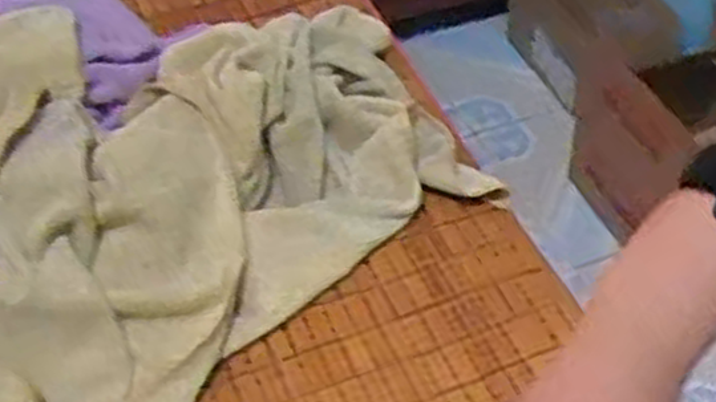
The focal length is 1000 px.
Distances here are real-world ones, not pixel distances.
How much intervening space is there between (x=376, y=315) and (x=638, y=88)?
844 millimetres

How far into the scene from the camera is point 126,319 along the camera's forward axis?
0.627 meters

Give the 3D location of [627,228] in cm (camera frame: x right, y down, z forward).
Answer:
(39.2, 4.0, 142.6)

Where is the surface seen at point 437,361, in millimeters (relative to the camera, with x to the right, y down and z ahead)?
(50, 101, 626)

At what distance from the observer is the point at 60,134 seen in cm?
66.7

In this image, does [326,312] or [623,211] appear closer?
[326,312]

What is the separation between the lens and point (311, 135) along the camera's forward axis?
71.3cm

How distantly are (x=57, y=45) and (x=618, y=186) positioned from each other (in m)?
0.931

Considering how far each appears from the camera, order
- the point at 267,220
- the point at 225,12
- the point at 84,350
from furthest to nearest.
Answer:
the point at 225,12
the point at 267,220
the point at 84,350

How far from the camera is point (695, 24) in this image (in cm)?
134.4

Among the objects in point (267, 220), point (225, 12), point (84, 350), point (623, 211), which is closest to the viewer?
point (84, 350)

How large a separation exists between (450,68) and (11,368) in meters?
1.155

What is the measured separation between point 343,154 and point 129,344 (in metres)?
0.195

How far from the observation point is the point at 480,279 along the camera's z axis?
2.208 feet

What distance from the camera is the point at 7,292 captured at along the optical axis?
0.618 meters

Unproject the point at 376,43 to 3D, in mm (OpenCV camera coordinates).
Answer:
(16, -132, 842)

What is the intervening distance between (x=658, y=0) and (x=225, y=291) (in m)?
0.908

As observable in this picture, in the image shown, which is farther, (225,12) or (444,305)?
(225,12)

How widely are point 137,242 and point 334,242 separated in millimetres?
127

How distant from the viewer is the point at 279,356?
63.3 cm

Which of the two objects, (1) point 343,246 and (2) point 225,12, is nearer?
(1) point 343,246

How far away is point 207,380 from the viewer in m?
0.620

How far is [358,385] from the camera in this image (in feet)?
2.028
